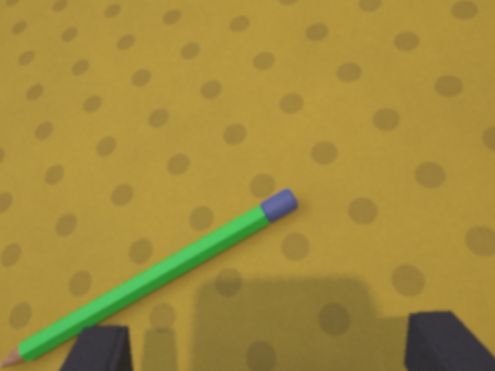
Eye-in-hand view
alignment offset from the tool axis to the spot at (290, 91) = Right by 1.8 cm, up by 4.6 cm
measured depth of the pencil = 15.2 cm
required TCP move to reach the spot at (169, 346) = Left by 2.9 cm, down by 3.2 cm, forward by 3.8 cm
